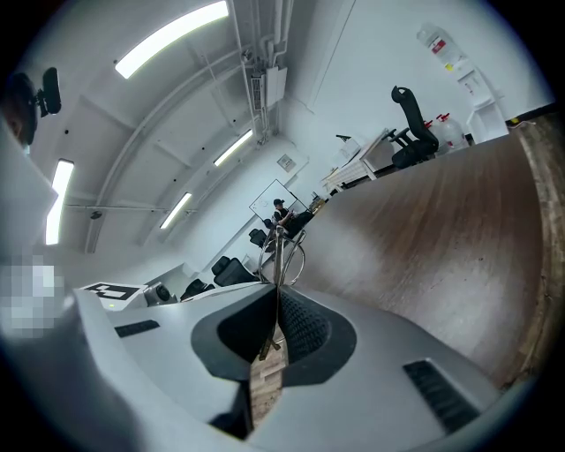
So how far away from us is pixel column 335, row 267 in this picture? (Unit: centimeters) 42.0
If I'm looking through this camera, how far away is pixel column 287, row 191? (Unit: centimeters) 380.7
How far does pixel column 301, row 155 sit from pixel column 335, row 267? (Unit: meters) 4.552
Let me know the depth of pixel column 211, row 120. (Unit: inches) 90.2
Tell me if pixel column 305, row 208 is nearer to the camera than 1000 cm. yes
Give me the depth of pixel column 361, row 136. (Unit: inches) 81.4
